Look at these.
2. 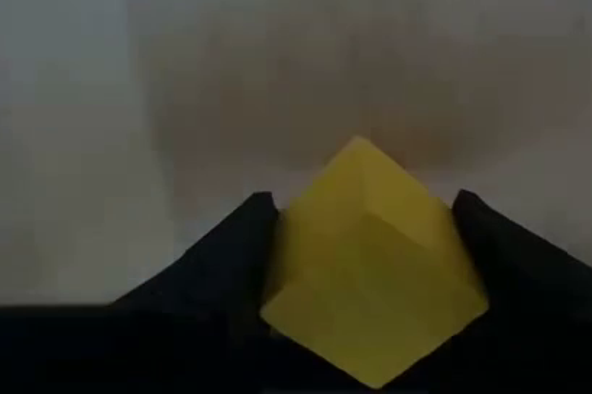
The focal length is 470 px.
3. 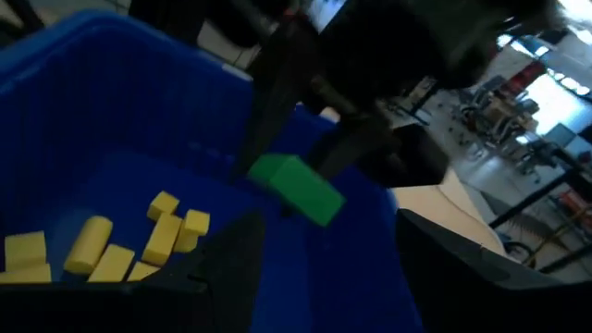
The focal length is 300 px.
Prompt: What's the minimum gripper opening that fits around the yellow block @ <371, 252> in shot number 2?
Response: 0.040m

